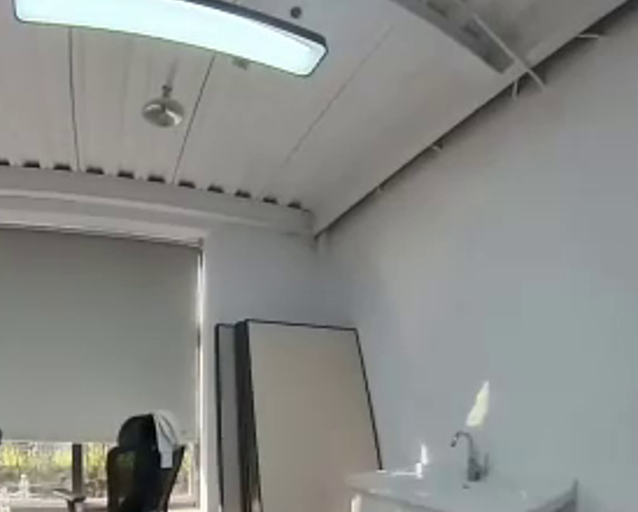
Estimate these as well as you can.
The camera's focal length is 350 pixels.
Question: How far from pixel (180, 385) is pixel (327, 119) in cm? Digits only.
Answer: 209

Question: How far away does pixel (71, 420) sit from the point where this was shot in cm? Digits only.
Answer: 181

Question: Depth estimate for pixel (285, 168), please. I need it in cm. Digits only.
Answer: 266

